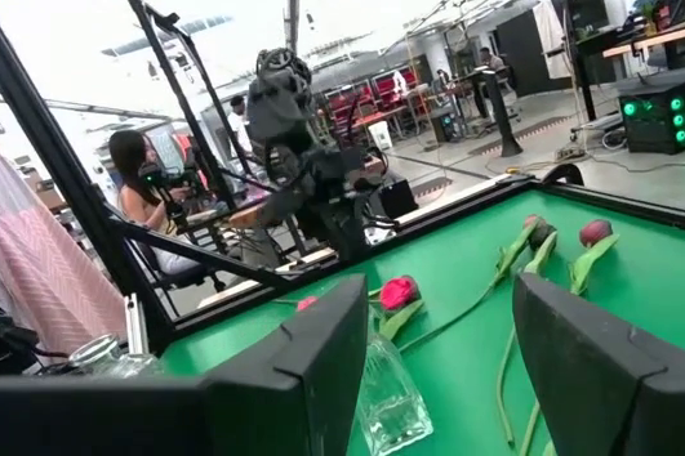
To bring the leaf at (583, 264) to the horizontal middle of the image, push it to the left.
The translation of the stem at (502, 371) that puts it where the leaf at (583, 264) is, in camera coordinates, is 4.3in right, 3.4in up and 3.4in forward.
